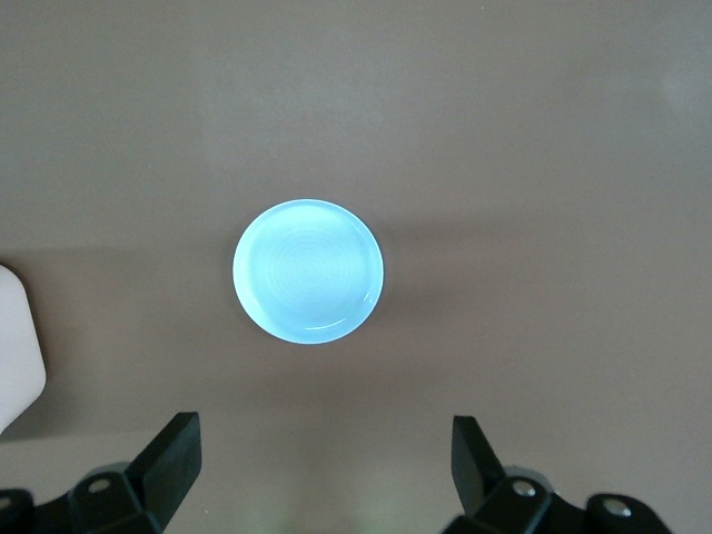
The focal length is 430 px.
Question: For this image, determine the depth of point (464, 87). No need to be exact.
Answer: around 51 centimetres

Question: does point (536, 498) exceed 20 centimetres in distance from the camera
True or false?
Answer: false

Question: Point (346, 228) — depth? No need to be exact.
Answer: around 53 centimetres

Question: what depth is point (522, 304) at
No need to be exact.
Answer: around 57 centimetres

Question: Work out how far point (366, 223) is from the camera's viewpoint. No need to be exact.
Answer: around 54 centimetres

